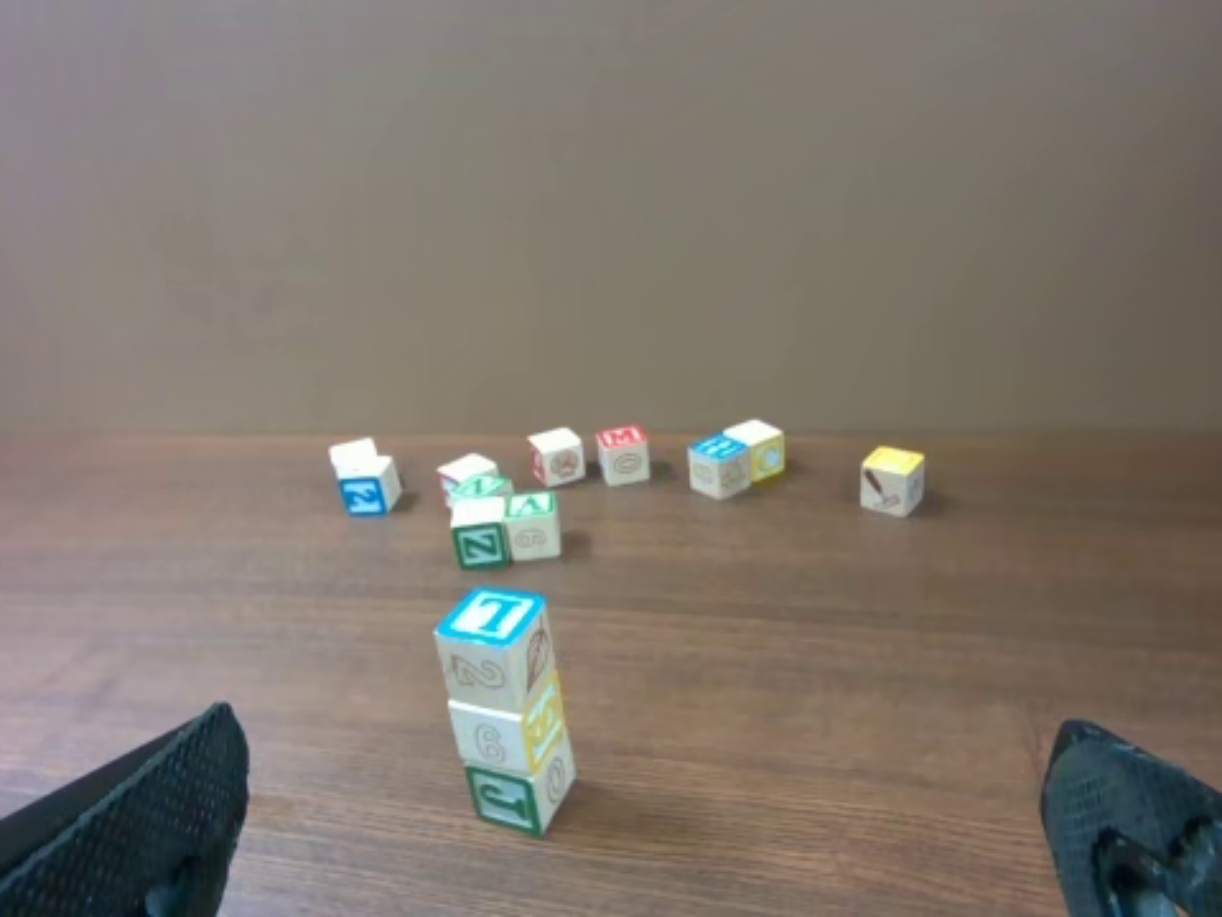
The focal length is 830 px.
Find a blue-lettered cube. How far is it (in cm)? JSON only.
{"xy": [492, 635], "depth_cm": 28.1}
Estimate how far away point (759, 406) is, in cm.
63.5
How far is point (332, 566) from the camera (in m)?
0.510
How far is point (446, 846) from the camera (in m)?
0.314
